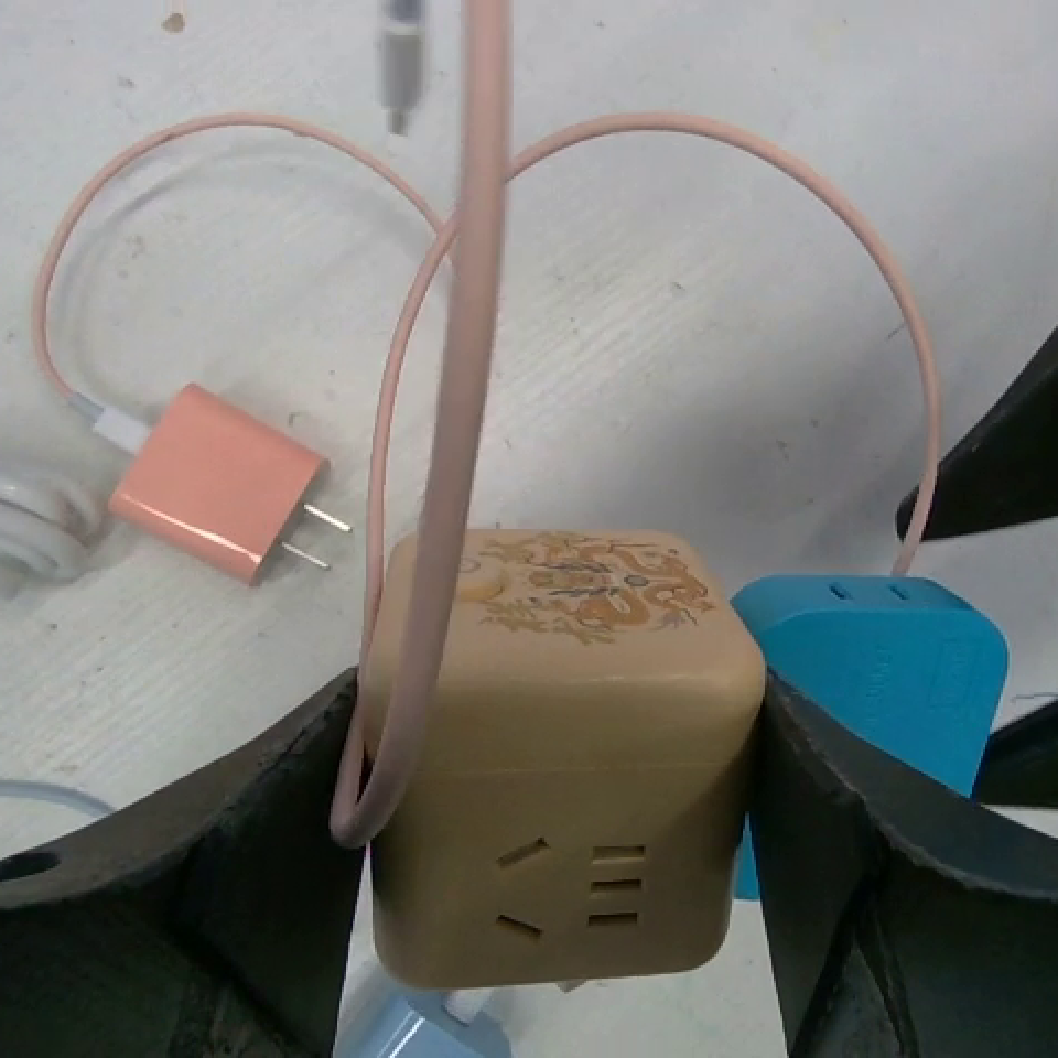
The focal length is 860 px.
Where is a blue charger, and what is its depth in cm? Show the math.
Position in the image: (902, 662)
Opposite edges: (763, 579), (992, 716)
Apparent size = sqrt((992 - 763)^2 + (716 - 579)^2) = 267 px
True size ≈ 5.1 cm
Distance = focal length * true size / apparent size = 860 * 5.1 / 267 = 16.4 cm
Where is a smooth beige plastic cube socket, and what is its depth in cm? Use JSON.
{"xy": [560, 843], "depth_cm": 11.9}
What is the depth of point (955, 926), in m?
0.061
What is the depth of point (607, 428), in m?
0.283
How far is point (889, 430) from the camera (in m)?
0.306
